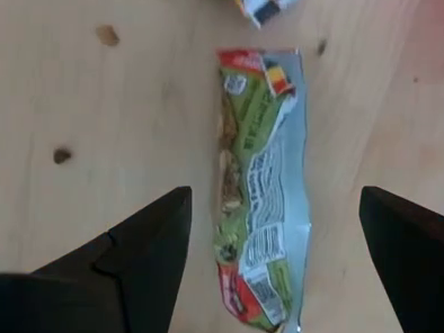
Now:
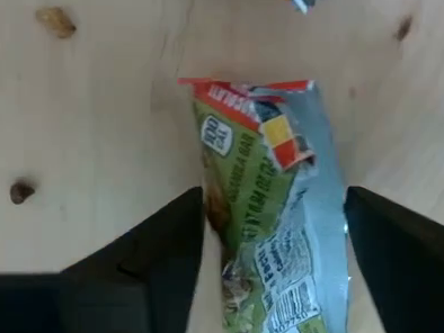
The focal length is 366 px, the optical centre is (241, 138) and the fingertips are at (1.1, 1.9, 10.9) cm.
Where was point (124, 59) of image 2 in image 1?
[148, 62]
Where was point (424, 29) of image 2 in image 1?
[334, 48]
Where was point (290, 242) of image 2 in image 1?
[270, 180]
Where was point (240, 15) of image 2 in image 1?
[221, 37]
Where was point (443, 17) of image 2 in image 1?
[344, 40]
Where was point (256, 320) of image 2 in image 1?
[240, 236]
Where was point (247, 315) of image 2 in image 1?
[234, 227]
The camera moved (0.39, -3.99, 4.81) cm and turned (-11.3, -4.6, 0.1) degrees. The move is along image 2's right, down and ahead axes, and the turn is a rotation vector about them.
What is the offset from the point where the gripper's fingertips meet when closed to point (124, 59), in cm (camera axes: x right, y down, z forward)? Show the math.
Same point in image 1: (148, 62)
Lens distortion: small
With the camera's turn undone = (148, 62) rotated by (11.3, 4.6, -0.1) degrees = (174, -15)
Shift in y = -15 - 59 = -74 px
Pixels from centre = -15 - 138 = -153 px
Depth = (focal length * move down - pixels from centre * move ahead) / shift = (366 * (-3.99) - (-153) * 4.81) / (-74) = (-1460.34 - (-735.93)) / (-74) = -724.41 / (-74) = 9.8 cm
Right of the camera = (x - centre x) * depth / focal length = (124 - 241) * 9.8 / 366 = -3.1 cm
Down from the camera = (y - centre y) * depth / focal length = (59 - 138) * 9.8 / 366 = -2.1 cm
Offset = (right, down, depth) - fingertips = (-3.1, -2.1, 9.8) - (1.1, 1.9, 10.9) = (-4.2, -4.0, -1.1) cm
Would closing now pinch that exact spot? no
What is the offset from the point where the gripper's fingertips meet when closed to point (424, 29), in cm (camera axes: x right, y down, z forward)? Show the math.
Same point in image 1: (334, 48)
Lens distortion: small
With the camera's turn undone = (334, 48) rotated by (11.3, 4.6, -0.1) degrees = (374, -37)
Shift in y = -37 - 29 = -66 px
Pixels from centre = -37 - 138 = -175 px
Depth = (focal length * move down - pixels from centre * move ahead) / shift = (366 * (-3.99) - (-175) * 4.81) / (-66) = (-1460.34 - (-841.75)) / (-66) = -618.59 / (-66) = 9.4 cm
Right of the camera = (x - centre x) * depth / focal length = (424 - 241) * 9.4 / 366 = 4.7 cm
Down from the camera = (y - centre y) * depth / focal length = (29 - 138) * 9.4 / 366 = -2.8 cm
Offset = (right, down, depth) - fingertips = (4.7, -2.8, 9.4) - (1.1, 1.9, 10.9) = (3.6, -4.7, -1.5) cm
Would closing now pinch that exact spot? no
